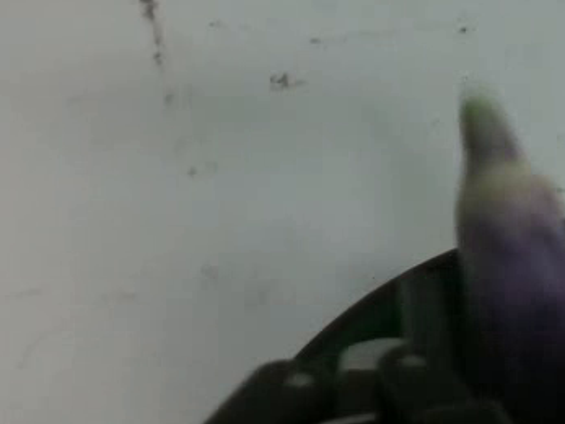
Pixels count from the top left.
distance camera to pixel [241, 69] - 12 in
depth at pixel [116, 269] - 12 in
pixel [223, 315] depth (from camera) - 11 in
